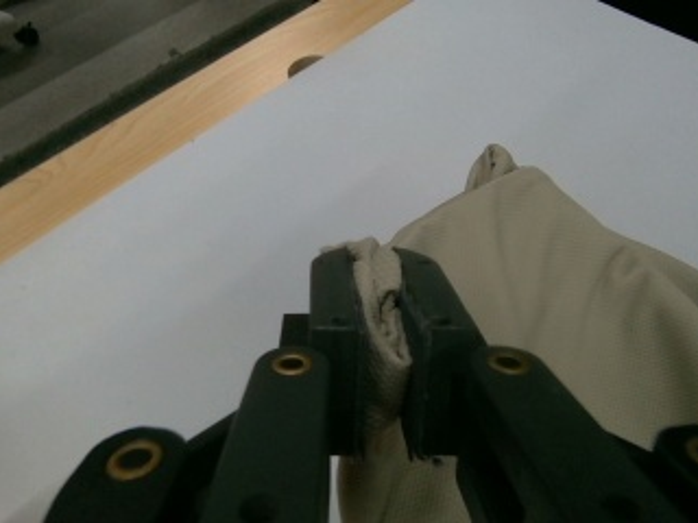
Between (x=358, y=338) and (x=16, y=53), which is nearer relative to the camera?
(x=358, y=338)

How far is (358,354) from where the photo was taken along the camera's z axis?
0.260 feet

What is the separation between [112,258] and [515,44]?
0.402 meters

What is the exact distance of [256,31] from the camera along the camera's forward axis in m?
1.466

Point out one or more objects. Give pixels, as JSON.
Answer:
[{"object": "cloth", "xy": [603, 317]}]

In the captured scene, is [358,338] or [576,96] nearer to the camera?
[358,338]

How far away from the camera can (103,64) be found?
4.528 ft

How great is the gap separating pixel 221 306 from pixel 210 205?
0.086 meters

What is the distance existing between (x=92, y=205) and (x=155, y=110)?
0.131 meters

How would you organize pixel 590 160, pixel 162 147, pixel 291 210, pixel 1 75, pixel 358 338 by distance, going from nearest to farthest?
pixel 358 338, pixel 291 210, pixel 590 160, pixel 162 147, pixel 1 75

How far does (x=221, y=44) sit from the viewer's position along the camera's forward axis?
4.695 ft

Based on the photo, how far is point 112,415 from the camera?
0.900 ft

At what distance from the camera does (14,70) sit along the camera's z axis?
1.369 m

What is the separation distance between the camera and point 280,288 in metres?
0.319

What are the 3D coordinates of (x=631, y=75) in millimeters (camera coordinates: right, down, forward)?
(247, -164, 427)

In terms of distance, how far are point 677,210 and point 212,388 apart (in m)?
0.345

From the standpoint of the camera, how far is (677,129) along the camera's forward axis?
39.3 centimetres

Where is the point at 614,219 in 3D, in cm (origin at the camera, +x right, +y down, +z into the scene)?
(18.9, -3.0, 34.9)
